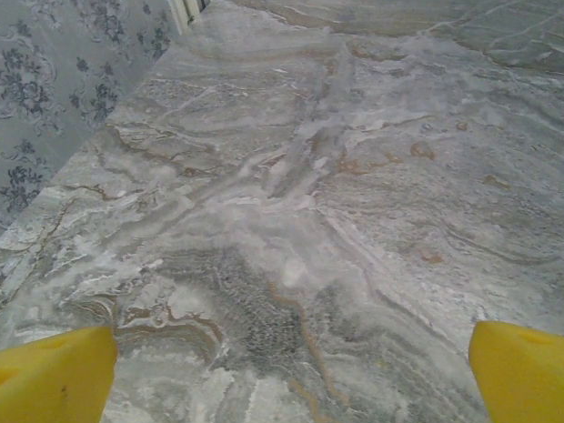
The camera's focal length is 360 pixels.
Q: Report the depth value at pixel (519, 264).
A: about 6.3 in
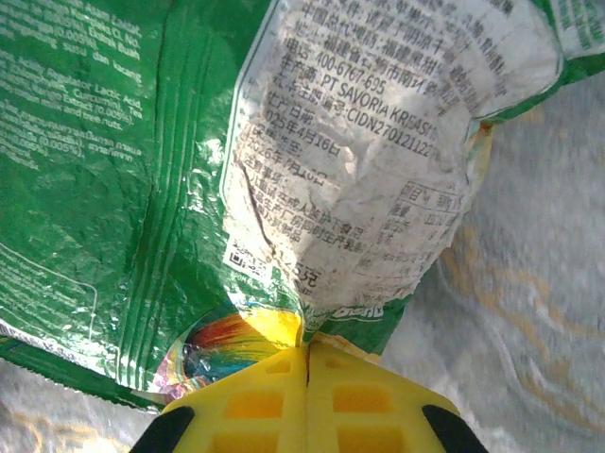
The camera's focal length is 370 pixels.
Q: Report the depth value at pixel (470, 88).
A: about 2.6 in
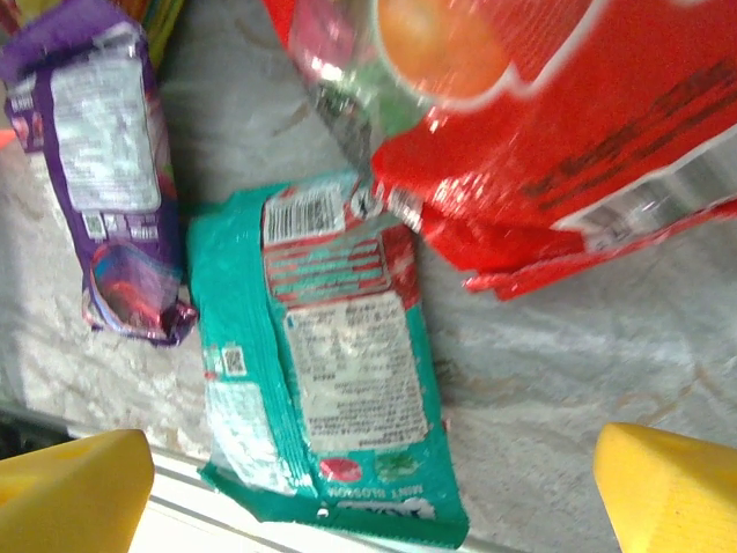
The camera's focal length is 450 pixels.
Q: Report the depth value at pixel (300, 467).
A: about 7.4 in
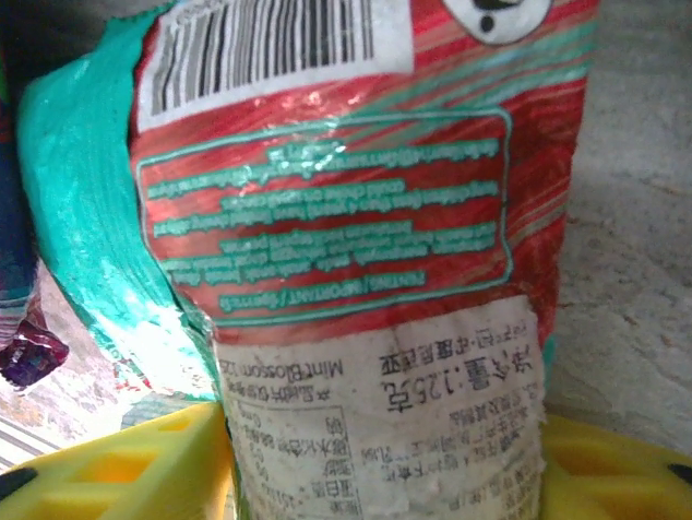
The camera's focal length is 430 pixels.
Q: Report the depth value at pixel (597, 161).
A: about 2.6 in
